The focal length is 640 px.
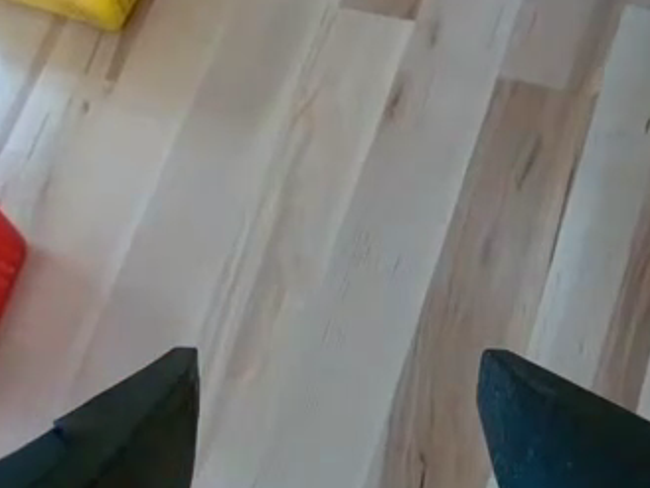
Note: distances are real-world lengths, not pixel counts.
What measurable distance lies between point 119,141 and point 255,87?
7.2 cm

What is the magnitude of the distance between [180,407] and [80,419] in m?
0.015

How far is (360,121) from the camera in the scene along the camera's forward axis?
11.78 inches

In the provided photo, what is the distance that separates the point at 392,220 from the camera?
283mm

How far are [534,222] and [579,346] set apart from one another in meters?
0.054

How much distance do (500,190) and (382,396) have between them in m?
0.102

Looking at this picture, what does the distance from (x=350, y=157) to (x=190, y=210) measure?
7.8 cm

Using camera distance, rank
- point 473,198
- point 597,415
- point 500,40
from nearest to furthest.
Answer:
point 597,415 < point 473,198 < point 500,40

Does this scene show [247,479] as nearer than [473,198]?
Yes

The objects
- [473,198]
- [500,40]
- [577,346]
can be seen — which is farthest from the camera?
[500,40]

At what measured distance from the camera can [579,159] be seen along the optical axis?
0.920 ft

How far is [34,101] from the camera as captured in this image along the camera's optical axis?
327 millimetres

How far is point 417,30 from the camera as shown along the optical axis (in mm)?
309

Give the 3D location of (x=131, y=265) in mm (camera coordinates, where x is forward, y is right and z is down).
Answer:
(294, -90, 10)

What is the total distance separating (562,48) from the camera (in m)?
0.297

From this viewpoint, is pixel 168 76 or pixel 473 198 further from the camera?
pixel 168 76

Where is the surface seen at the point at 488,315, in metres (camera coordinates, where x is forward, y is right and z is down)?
(0.266, 0.067, 0.029)

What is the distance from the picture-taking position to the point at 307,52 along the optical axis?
314 mm

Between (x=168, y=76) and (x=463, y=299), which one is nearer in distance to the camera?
(x=463, y=299)

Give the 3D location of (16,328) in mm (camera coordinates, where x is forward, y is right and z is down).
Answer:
(291, -145, 40)

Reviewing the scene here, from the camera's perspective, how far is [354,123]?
299 mm

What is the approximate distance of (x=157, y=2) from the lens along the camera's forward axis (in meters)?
0.335

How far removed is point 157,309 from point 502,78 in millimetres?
188
